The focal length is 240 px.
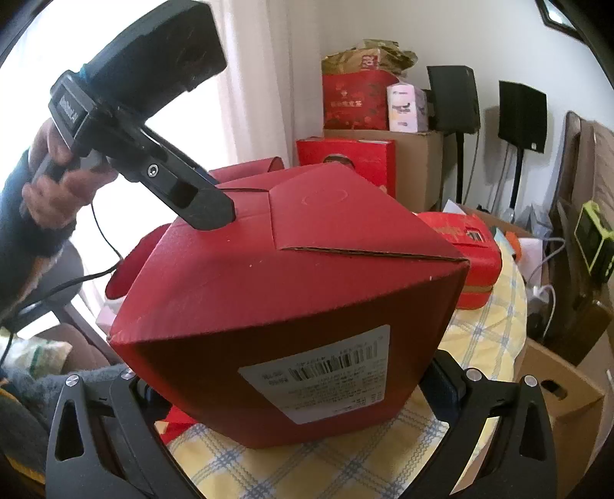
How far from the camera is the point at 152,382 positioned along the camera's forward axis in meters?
0.049

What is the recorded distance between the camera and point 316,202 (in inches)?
3.19

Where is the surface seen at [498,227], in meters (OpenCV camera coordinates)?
(0.533, -0.071, 0.476)

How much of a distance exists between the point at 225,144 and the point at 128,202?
0.298 meters

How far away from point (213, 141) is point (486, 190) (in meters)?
0.979

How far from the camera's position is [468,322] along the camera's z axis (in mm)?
146

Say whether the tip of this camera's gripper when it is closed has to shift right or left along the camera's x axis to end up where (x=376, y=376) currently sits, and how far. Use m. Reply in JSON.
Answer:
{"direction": "right", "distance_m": 0.021}

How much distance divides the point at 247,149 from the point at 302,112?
22.9 centimetres

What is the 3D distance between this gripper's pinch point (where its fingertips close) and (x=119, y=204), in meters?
0.579

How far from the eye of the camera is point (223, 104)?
1.654 feet

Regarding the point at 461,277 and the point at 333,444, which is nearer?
the point at 461,277

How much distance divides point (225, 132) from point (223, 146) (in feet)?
0.132

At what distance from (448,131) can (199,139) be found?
71.2 centimetres

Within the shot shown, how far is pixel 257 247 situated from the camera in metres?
0.064

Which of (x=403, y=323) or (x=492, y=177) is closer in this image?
(x=403, y=323)

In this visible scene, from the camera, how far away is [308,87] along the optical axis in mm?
603

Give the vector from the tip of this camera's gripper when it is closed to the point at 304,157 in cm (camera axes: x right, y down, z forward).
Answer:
(0.2, -33.3, 56.6)

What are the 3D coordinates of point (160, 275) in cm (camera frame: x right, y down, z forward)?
(-4.2, 0.7, 6.0)

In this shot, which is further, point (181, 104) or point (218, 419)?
point (181, 104)

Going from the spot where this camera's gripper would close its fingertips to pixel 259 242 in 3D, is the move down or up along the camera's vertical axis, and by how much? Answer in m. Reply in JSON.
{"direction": "up", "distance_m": 0.040}

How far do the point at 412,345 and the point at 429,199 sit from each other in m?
0.726

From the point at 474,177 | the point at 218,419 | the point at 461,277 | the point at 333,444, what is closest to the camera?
the point at 461,277

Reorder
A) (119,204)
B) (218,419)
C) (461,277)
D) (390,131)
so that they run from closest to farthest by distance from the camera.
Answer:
(461,277), (218,419), (119,204), (390,131)

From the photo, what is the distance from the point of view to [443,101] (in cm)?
48.4

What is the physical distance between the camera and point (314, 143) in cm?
64.9

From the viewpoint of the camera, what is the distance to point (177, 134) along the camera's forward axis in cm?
48.0

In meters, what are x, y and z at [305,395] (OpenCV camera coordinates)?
(0.001, 0.042, 0.061)
